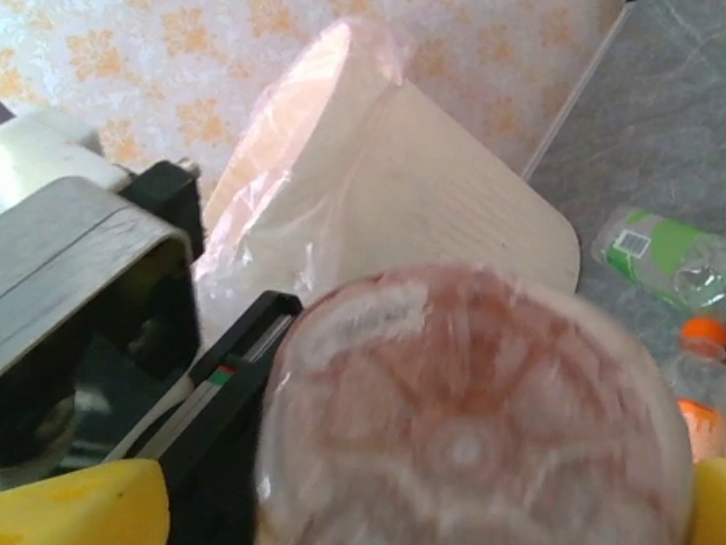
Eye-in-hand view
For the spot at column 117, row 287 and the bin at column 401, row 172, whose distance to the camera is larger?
bin at column 401, row 172
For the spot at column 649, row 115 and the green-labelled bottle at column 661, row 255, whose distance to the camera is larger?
spot at column 649, row 115
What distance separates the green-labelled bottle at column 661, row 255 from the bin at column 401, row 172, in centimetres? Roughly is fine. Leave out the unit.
20
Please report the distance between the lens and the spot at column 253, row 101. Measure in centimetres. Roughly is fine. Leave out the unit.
73
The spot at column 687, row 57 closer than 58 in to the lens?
Yes.
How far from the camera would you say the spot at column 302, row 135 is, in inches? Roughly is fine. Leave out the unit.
18
